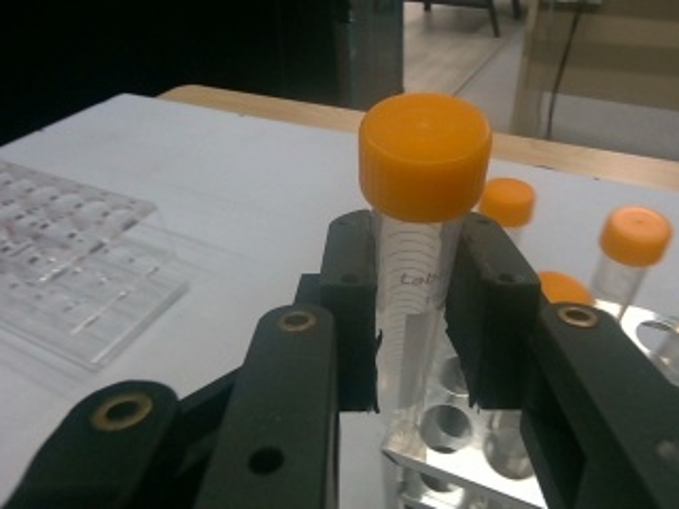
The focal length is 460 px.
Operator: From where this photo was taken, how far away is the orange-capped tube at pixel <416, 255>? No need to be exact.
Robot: 3 inches
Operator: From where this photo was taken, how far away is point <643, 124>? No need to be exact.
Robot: 77 inches
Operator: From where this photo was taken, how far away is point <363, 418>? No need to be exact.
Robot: 10 inches
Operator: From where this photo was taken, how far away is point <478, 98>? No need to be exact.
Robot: 91 inches
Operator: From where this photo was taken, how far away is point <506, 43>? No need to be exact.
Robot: 120 inches
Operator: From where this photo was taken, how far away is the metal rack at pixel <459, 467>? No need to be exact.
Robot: 6 inches
